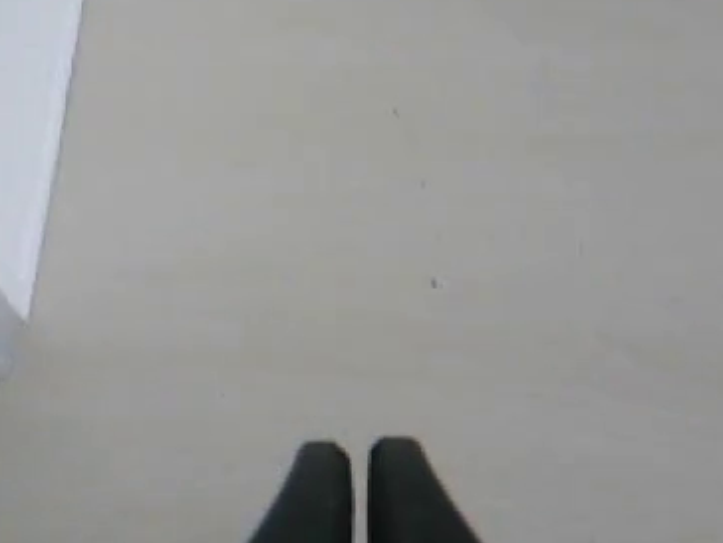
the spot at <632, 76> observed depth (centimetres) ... 35.4
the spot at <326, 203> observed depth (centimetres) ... 33.8
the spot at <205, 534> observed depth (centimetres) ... 29.5
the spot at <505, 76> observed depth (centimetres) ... 35.6
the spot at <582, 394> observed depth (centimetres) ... 30.8
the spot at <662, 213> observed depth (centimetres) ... 33.2
